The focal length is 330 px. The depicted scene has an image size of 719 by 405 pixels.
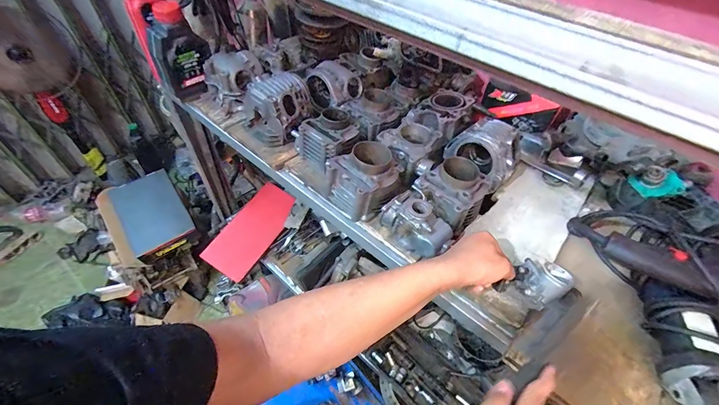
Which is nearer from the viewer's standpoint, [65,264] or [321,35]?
[321,35]

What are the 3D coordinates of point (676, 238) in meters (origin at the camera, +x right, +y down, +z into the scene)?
(0.442, 0.051, 0.455)

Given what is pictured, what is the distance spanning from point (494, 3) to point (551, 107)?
552 mm

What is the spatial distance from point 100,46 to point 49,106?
0.380 metres

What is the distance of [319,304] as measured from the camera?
0.365 metres

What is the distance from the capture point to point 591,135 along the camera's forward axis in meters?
0.629

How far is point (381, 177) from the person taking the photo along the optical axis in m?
0.566

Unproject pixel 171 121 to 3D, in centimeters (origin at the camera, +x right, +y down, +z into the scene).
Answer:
(-127.3, -54.6, 220.5)

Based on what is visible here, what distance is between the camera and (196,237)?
4.678 feet

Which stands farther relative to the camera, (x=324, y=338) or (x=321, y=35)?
(x=321, y=35)

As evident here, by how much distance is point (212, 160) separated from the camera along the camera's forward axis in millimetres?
1134

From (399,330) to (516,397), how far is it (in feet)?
2.222

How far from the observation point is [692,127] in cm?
19.4

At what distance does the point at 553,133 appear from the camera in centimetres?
65.4

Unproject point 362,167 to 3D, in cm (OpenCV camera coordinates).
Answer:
(0.5, -5.9, 55.6)

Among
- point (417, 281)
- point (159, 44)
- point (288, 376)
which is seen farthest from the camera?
point (159, 44)

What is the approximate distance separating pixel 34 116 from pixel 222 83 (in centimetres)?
158.2

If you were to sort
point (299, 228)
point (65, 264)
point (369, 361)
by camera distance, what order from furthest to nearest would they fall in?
1. point (65, 264)
2. point (299, 228)
3. point (369, 361)

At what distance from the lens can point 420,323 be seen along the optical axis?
3.437ft

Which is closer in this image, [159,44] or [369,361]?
[159,44]

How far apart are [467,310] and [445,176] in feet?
0.737

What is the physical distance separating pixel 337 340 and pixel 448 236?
0.822 feet

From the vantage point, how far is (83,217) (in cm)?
179.8
